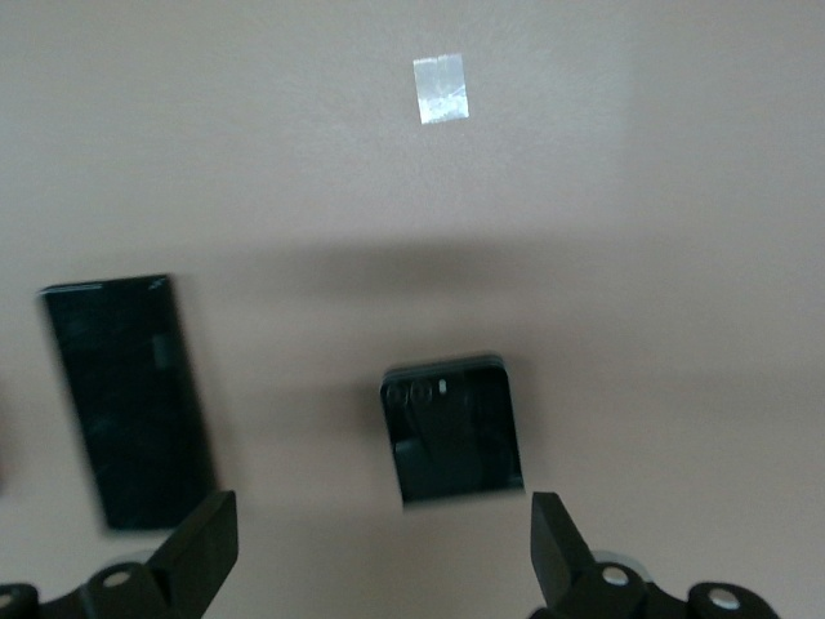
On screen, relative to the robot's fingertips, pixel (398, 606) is lower.
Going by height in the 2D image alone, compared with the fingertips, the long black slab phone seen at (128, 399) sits higher.
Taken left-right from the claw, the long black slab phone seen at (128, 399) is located 0.157 m to the left.
